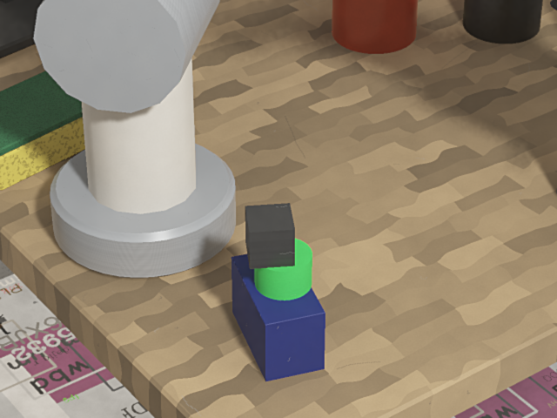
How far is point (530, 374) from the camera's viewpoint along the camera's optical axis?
1.025 metres

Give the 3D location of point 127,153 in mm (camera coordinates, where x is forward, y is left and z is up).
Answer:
(1030, 92, 34)

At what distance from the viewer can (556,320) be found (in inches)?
40.35

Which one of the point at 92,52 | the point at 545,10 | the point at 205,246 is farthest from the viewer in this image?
the point at 545,10

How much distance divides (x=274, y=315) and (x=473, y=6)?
0.421 metres

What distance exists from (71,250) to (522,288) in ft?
0.925

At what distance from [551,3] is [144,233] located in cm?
28.3

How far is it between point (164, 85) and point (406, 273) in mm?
202

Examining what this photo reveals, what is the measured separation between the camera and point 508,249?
108.3 cm

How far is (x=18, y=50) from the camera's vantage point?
128.4 centimetres

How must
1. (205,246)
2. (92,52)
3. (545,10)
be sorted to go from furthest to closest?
(545,10), (205,246), (92,52)

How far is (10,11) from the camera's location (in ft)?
4.318

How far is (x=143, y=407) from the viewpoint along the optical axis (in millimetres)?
1951

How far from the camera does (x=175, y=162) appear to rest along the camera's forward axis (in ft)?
3.425

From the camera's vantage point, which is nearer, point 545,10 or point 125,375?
point 125,375

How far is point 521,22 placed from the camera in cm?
128.6

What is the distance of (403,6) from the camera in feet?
4.155

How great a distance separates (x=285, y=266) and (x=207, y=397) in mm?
87

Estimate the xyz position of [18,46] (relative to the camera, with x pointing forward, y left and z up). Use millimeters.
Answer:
(1282, 196, 123)

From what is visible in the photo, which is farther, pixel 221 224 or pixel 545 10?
pixel 545 10

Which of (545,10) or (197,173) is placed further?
(545,10)

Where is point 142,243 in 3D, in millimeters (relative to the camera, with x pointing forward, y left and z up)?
(1038, 83, -21)

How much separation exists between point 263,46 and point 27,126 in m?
0.230
